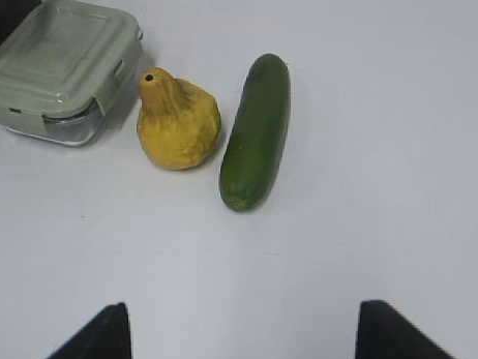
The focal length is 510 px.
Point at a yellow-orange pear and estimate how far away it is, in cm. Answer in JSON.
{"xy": [179, 118], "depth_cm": 38.5}
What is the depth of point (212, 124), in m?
0.406
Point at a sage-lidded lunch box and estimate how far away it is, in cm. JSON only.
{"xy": [58, 67], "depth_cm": 40.8}
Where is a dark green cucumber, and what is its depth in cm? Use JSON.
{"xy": [256, 128], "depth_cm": 40.2}
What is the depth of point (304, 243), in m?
0.389
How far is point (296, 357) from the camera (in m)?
0.338
